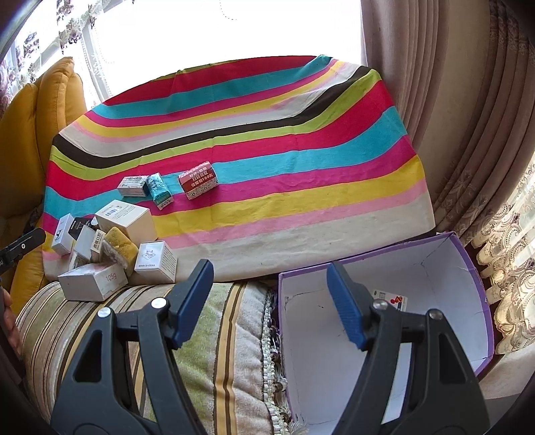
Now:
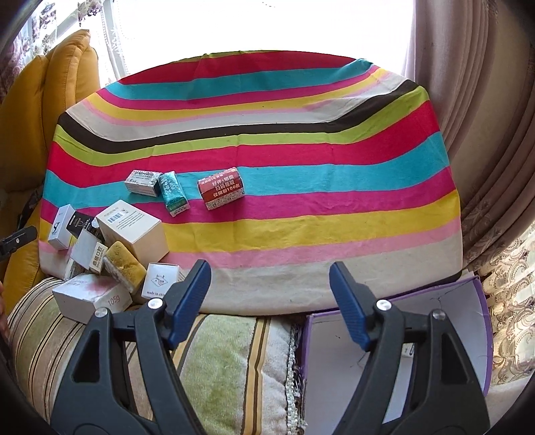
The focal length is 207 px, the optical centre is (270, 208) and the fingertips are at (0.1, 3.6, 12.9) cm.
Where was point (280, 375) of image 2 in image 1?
[255, 329]
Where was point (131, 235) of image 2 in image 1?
[125, 221]
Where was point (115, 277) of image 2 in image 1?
[112, 257]
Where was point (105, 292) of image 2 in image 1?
[103, 269]
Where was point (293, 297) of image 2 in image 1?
[264, 261]
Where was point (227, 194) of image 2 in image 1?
[203, 183]
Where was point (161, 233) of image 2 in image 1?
[151, 221]
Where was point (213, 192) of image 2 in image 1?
[191, 183]
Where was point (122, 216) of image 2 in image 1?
[117, 210]
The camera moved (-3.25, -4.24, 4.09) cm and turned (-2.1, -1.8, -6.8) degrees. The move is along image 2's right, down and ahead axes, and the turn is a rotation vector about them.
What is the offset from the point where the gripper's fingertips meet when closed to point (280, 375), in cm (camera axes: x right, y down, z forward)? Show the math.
Same point in image 1: (255, 329)
Lens distortion: too large to triangulate
Depth by eye ~ 14.3 cm
Right of the camera ~ 0.9 cm
Down from the camera ~ 15.3 cm
Offset = (right, down, depth) - fingertips = (0.9, 15.3, 14.3) - (0.1, 3.6, 12.9) = (0.8, 11.7, 1.4) cm
Is that point where the fingertips would close? no
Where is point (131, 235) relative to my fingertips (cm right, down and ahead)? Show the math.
Same point in image 1: (125, 221)
Lens distortion: too large to triangulate
Depth by eye ~ 18.7 cm
Right of the camera ~ -15.2 cm
Down from the camera ~ 3.0 cm
Offset = (right, down, depth) - fingertips = (-15.2, 3.0, 18.7) - (0.1, 3.6, 12.9) = (-15.3, -0.6, 5.8) cm
Is that point where the fingertips would close? no
